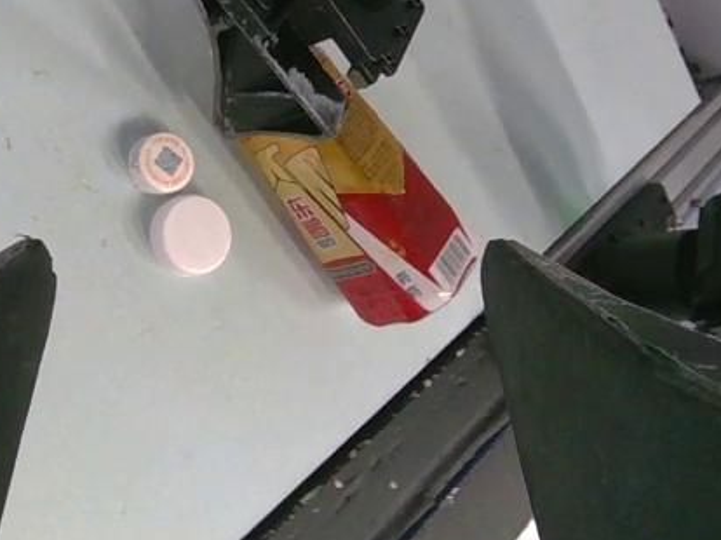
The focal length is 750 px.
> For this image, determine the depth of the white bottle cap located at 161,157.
About 14.2 inches from the camera.
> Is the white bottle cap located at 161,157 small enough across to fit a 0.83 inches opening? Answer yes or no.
no
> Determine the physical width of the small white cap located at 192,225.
I'd put it at 1.6 inches.
